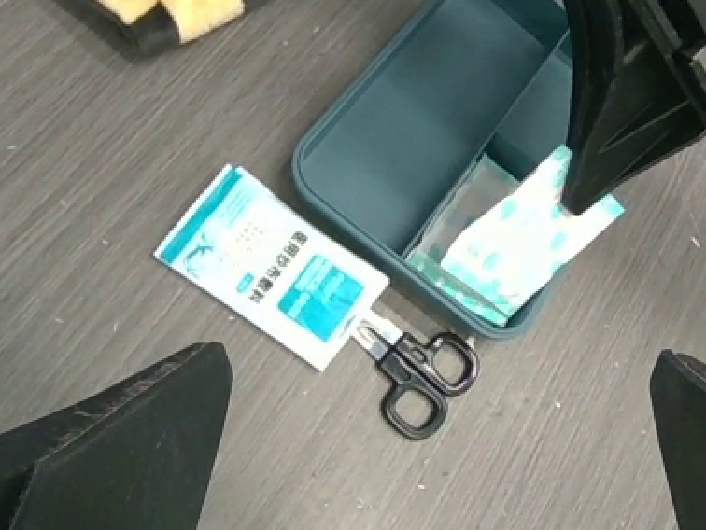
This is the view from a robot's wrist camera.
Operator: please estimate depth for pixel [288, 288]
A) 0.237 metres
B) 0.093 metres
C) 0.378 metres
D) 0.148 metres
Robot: C) 0.378 metres
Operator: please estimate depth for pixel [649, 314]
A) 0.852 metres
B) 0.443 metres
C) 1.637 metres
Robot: B) 0.443 metres
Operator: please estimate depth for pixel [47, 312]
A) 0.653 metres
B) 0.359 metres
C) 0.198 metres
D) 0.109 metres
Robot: B) 0.359 metres
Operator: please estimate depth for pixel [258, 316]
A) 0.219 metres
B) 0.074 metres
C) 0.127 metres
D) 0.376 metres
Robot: D) 0.376 metres
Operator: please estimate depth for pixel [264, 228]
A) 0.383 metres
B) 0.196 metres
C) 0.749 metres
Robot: A) 0.383 metres
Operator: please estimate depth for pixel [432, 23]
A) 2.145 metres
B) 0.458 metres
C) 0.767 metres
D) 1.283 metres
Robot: B) 0.458 metres
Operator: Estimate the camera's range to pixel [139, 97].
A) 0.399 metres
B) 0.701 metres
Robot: A) 0.399 metres
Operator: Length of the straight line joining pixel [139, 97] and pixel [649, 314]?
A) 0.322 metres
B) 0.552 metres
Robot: A) 0.322 metres
